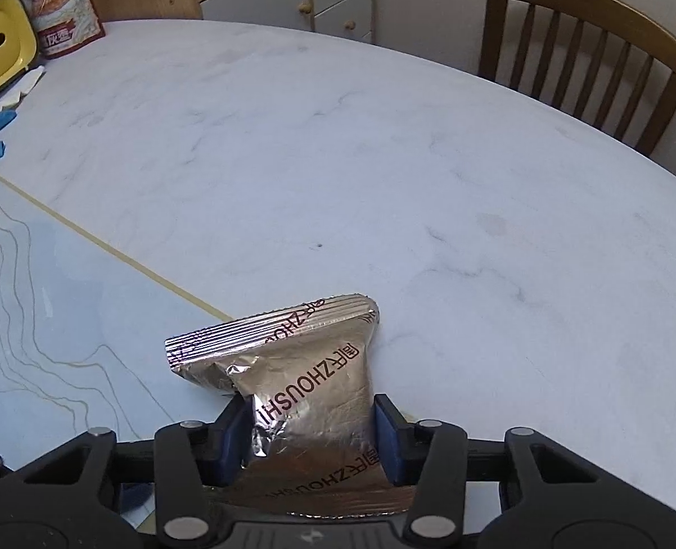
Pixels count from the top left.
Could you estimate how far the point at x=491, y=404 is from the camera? About 7.2 inches
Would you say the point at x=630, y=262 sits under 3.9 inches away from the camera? Nope
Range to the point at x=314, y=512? About 4.9 inches
